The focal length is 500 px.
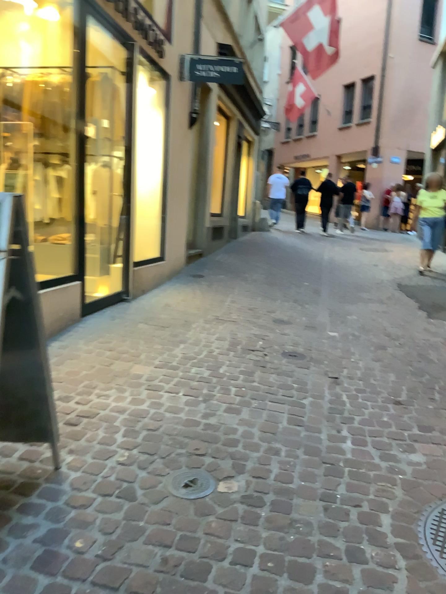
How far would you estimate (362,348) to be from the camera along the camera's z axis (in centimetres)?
393

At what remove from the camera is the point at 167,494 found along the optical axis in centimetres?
199

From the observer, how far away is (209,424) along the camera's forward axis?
2566 millimetres

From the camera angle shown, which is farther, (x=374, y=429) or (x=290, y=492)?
(x=374, y=429)

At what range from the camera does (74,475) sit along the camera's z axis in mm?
2062

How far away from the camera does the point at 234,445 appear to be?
238cm

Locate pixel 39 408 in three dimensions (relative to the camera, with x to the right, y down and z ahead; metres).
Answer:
(-0.72, 0.47, 1.96)

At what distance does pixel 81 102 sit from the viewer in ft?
12.7

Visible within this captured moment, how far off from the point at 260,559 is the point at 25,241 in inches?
53.4

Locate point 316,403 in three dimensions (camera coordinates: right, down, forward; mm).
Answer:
(547, 661, 2896)

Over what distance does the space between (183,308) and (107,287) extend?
746mm

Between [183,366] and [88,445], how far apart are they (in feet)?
3.59

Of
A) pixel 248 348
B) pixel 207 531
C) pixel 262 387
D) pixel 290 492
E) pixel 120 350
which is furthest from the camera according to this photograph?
pixel 248 348

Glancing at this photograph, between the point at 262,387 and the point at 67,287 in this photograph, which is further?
the point at 67,287

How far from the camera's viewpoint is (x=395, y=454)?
235 cm

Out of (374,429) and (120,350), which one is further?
(120,350)

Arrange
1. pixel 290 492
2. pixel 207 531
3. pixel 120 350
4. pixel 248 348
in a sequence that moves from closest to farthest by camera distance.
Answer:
1. pixel 207 531
2. pixel 290 492
3. pixel 120 350
4. pixel 248 348

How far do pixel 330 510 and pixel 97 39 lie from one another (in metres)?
4.08

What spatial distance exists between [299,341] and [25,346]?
2.57 meters

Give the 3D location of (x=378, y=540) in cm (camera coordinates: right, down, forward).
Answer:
(56, 90, 178)

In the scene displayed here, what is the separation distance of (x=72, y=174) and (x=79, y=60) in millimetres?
856

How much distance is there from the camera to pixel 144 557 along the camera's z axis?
1656 millimetres

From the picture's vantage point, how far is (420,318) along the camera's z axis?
488 cm
